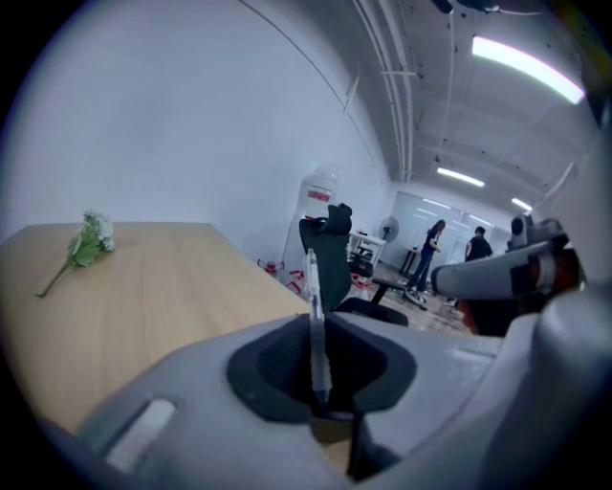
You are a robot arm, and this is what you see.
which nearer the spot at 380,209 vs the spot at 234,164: The spot at 234,164.
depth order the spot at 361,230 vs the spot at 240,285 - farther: The spot at 361,230.
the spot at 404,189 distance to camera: 4.07 m.
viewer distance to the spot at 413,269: 3.88 m.
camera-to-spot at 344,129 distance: 1.37 m.
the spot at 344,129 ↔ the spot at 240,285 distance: 1.83 m.
